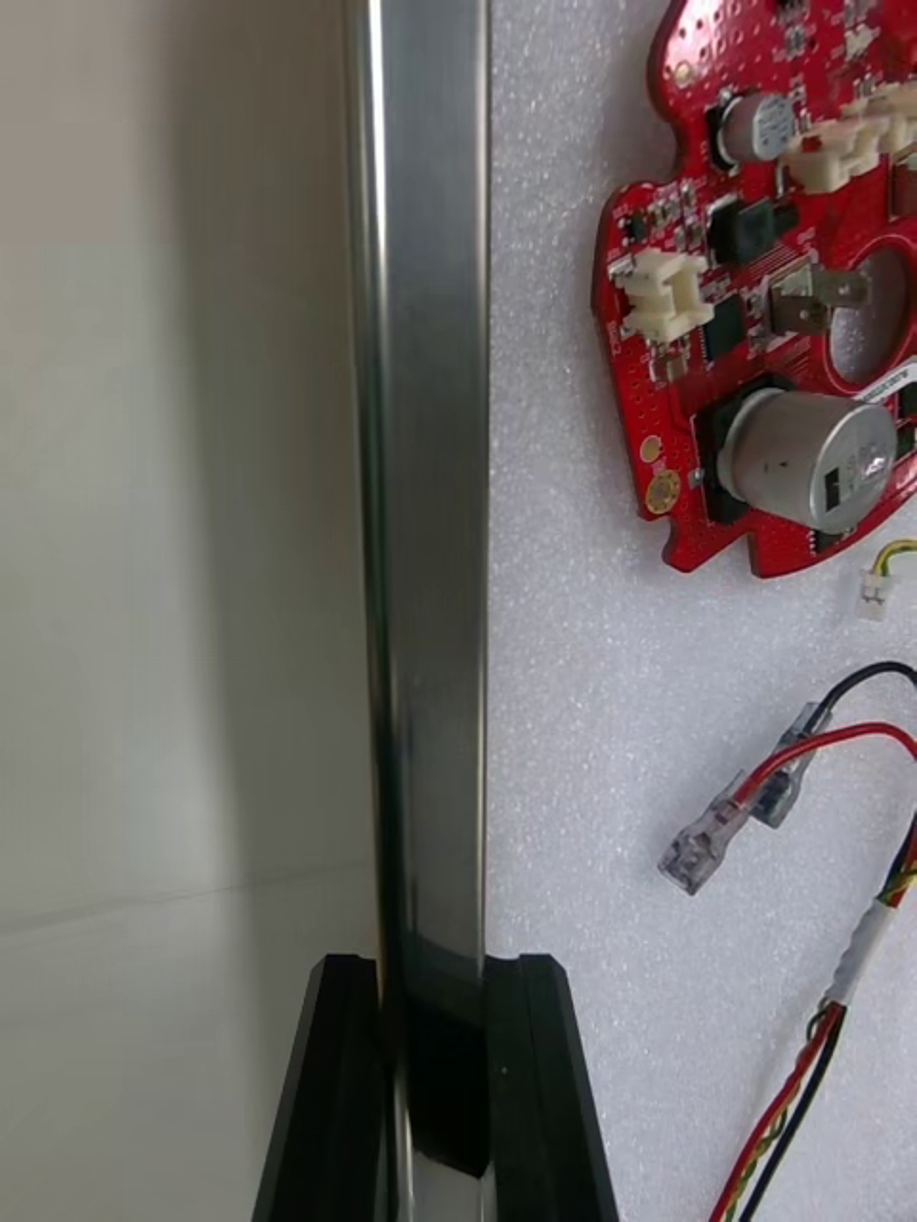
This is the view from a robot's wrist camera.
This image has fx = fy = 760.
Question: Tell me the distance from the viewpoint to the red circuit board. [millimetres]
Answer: 122

